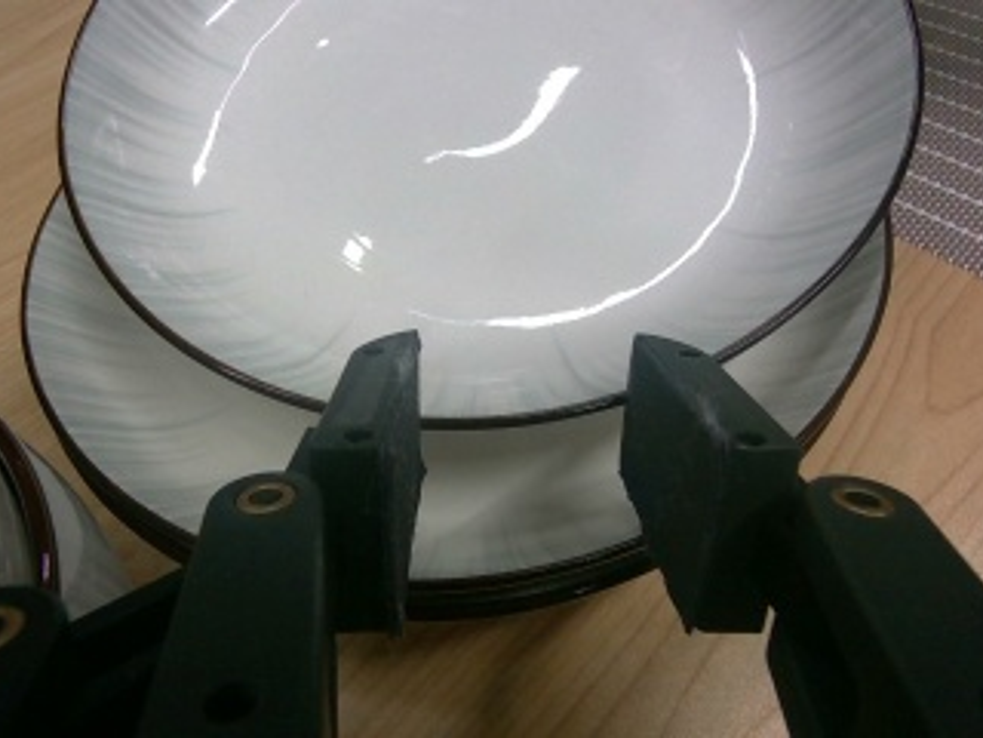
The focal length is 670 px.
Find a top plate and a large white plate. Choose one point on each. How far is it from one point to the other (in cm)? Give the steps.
Top plate: pixel (542, 176), depth ≈ 17.3 cm
Large white plate: pixel (167, 432), depth ≈ 13.2 cm
Difference in the image plane ≈ 10.1 cm
Depth difference = 17.3 - 13.2 = 4.1 cm
Total distance = sqrt(difference in the image plane^2 + depth difference^2) = sqrt(10.1^2 + 4.1^2) = 10.9 cm
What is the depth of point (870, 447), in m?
0.143
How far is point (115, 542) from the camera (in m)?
0.145
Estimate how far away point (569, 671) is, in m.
0.123
